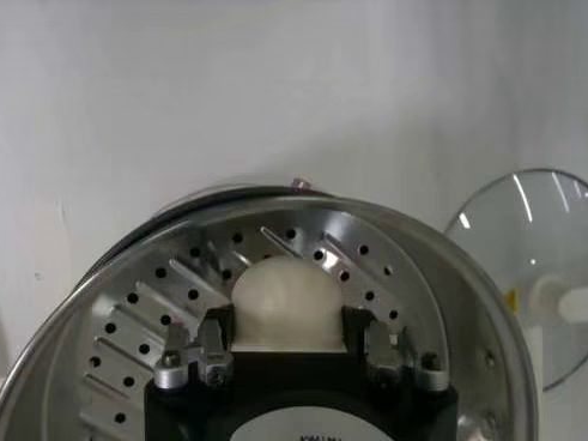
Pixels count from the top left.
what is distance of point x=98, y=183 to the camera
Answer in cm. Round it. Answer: 36 cm
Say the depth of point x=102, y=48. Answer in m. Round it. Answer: 0.35 m
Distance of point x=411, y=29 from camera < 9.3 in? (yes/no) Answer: no
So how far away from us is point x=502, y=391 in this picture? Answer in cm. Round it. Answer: 25 cm
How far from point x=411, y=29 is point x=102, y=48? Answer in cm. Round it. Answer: 32 cm
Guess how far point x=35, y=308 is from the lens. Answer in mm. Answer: 351 mm
